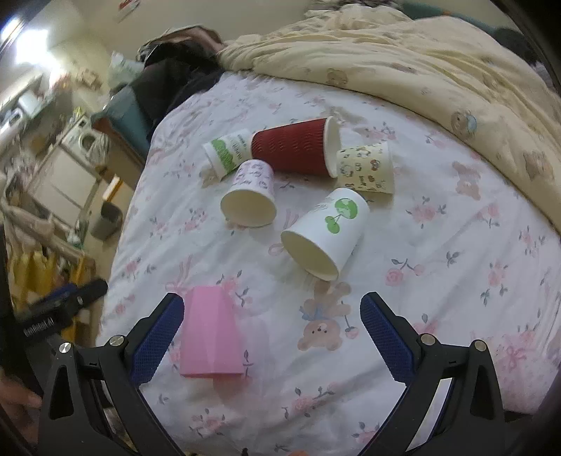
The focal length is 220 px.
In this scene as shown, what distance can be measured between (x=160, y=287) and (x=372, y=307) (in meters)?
0.290

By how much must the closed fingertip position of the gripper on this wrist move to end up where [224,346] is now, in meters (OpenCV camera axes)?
(-0.046, 0.069, 0.050)

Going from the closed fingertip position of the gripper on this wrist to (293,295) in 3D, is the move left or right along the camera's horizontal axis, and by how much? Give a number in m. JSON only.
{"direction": "right", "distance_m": 0.023}

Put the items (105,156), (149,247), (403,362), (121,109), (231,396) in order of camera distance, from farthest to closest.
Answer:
(105,156) > (121,109) > (149,247) > (231,396) > (403,362)

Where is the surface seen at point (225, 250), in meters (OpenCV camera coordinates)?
(-0.062, 0.024, 0.287)

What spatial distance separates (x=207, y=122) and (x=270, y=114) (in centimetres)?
16.8

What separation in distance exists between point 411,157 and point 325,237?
0.672 feet

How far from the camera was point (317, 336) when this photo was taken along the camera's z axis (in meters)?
0.195

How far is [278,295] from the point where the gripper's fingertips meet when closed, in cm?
11.1

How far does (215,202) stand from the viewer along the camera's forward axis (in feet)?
1.112

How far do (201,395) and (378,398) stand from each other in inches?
7.40

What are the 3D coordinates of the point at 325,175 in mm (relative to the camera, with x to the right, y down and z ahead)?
(71, -77, 275)

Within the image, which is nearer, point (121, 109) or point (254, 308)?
point (254, 308)

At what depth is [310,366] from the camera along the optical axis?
0.180 m

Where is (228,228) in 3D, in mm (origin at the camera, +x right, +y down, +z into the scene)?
(-61, -7, 302)

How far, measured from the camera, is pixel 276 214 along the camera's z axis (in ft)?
0.949

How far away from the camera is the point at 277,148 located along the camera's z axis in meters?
0.275

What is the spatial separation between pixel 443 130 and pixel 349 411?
0.416m

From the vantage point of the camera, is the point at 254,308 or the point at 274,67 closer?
the point at 254,308

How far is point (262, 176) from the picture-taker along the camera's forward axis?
0.266 meters

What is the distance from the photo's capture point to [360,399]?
0.466 feet

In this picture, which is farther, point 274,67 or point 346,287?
point 274,67

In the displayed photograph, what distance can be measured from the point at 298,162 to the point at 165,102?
0.710m

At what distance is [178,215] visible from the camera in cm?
35.3

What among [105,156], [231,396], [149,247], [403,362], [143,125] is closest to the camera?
[403,362]

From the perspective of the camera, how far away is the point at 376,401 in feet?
0.444

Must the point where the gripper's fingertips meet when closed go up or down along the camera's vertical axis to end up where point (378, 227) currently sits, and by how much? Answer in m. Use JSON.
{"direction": "up", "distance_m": 0.044}
